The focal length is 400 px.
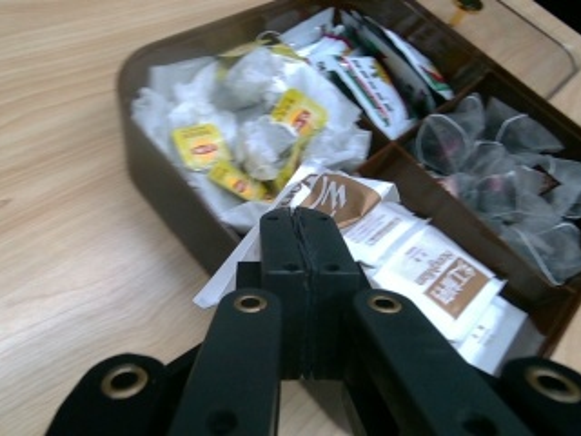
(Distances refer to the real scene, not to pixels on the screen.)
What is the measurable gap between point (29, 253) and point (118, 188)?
2.43 inches

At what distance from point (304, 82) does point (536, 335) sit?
0.19 meters

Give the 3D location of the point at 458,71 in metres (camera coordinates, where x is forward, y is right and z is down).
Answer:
(0.324, 0.132, -0.116)

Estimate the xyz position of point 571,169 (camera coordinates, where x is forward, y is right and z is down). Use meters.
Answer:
(0.278, 0.185, -0.032)

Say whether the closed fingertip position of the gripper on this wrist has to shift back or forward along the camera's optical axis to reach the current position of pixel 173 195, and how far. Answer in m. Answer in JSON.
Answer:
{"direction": "forward", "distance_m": 0.083}

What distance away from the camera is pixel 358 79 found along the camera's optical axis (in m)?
0.26

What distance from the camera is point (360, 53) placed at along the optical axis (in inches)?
12.13

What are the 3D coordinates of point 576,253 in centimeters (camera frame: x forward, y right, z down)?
(23.5, 15.9, 2.0)

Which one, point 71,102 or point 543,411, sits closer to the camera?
point 543,411

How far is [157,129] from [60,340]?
121 mm

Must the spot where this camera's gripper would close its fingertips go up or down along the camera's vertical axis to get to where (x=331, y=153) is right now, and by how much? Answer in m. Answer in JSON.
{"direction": "up", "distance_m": 0.044}

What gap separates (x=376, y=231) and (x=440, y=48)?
0.18 metres

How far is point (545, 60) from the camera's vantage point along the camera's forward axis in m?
0.46

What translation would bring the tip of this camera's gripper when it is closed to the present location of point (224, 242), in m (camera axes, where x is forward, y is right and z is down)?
(0.066, -0.030, 0.004)

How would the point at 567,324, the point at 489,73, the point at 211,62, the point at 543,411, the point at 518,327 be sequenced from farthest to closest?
1. the point at 489,73
2. the point at 211,62
3. the point at 518,327
4. the point at 567,324
5. the point at 543,411

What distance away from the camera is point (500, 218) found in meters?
0.26

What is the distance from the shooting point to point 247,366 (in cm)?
5.7

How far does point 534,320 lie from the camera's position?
233 millimetres

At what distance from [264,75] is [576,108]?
358mm

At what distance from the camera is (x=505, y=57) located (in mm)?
437

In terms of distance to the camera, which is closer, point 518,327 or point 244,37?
point 518,327

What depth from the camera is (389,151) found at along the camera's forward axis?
0.25 metres

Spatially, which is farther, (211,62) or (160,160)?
(211,62)

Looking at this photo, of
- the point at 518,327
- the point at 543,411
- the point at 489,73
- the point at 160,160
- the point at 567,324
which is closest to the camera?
the point at 543,411

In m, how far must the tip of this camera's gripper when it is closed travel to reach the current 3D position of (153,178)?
0.12

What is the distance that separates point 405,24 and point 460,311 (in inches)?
9.35

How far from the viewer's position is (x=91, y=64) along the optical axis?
275mm
